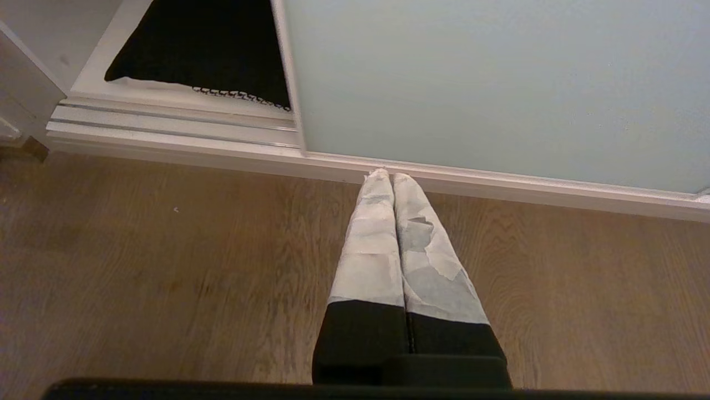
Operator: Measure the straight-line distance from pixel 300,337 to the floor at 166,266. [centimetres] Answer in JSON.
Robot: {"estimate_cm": 29.9}
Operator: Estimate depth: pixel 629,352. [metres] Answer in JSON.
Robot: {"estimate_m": 0.683}
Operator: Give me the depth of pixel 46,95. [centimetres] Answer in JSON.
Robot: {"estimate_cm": 73.2}
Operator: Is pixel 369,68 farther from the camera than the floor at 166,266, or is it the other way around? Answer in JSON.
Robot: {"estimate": "floor at 166,266"}
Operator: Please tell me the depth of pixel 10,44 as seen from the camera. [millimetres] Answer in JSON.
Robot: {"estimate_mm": 649}
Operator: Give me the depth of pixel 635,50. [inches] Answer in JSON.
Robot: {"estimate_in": 17.9}
